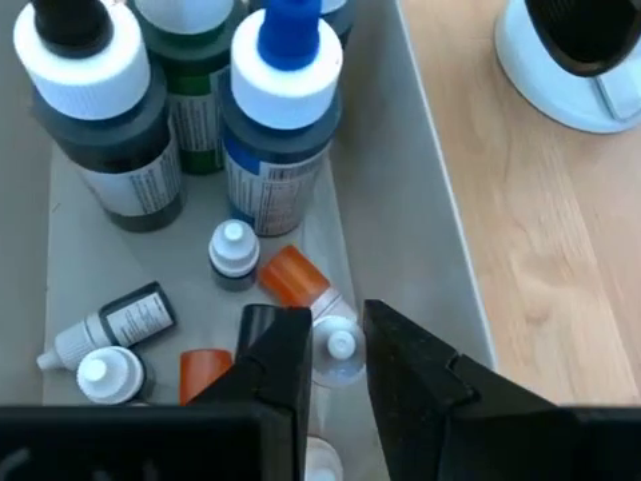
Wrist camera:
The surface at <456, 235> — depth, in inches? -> around 4.7 inches
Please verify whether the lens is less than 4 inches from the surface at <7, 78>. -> nope
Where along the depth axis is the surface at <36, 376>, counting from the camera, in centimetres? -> around 14.8 centimetres
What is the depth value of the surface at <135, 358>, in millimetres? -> around 133 millimetres
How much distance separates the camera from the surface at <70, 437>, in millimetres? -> around 35 millimetres
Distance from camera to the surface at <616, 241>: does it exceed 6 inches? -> yep
